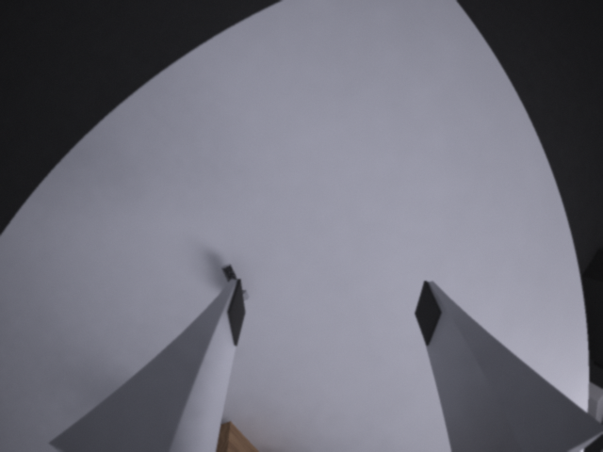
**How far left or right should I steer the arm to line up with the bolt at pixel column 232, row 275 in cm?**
left: 5.0 centimeters

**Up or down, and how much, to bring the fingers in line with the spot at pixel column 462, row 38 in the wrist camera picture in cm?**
up: 12.3 centimeters

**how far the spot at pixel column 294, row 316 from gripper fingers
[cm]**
6.2 centimeters

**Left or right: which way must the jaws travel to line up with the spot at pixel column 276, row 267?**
left

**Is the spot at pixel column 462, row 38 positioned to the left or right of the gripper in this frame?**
right

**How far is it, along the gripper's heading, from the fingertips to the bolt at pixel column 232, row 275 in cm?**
3.6 centimeters

